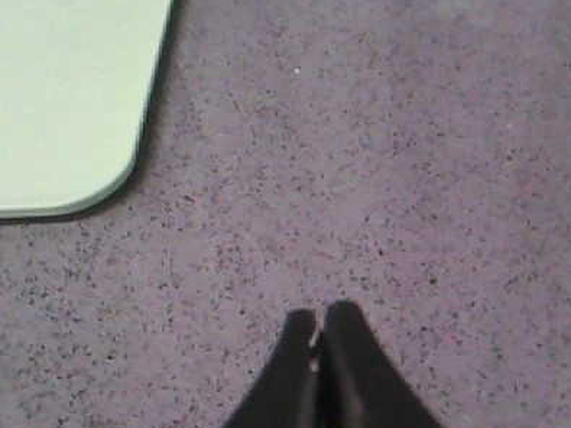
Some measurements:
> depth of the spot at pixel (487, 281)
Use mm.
About 304 mm.
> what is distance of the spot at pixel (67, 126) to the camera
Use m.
About 0.391 m.
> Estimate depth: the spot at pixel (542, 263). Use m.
About 0.307 m.
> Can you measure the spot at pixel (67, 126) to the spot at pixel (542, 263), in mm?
About 254 mm.
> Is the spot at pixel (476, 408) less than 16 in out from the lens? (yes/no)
Yes.
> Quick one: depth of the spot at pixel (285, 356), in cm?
About 9.7 cm.
